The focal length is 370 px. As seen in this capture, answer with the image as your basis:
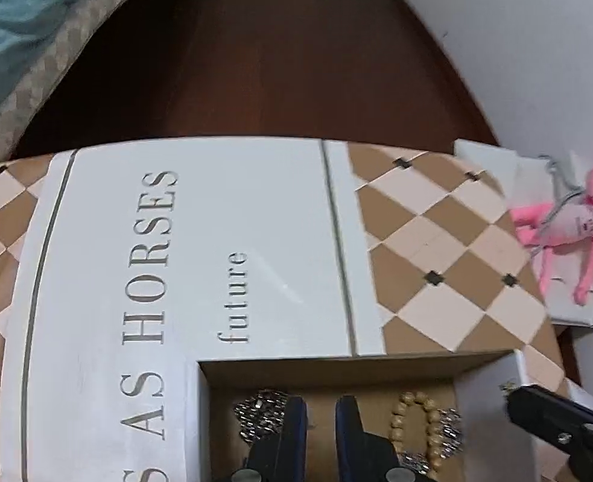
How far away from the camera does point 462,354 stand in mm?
172

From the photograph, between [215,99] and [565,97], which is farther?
[215,99]

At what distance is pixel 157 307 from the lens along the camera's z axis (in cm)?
22.6

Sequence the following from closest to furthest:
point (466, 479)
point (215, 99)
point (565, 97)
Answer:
point (466, 479) < point (565, 97) < point (215, 99)

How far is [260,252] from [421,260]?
0.413 feet

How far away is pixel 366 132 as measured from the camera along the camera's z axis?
1043mm

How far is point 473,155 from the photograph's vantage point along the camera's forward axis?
0.75 metres

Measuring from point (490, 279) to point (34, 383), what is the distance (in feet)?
1.17

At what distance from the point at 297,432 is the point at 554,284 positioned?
0.75 meters

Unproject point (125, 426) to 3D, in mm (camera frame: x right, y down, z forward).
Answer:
(-104, 105, 183)

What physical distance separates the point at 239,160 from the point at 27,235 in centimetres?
18.4

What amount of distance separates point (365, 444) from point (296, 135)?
955 millimetres

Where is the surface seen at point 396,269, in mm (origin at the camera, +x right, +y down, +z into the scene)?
(76, 20, 273)

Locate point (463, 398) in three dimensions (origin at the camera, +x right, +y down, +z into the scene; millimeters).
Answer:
(113, 103, 214)

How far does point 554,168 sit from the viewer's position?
0.75 meters

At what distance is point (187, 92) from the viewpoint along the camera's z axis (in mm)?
1012

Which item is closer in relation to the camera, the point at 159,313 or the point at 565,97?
the point at 159,313

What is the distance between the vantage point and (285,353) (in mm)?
225

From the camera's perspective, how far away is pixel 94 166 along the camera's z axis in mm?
279

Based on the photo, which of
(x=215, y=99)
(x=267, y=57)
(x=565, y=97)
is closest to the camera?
(x=565, y=97)

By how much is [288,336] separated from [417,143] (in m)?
0.98

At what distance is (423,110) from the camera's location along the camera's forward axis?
1175 mm

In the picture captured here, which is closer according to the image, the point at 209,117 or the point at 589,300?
the point at 589,300
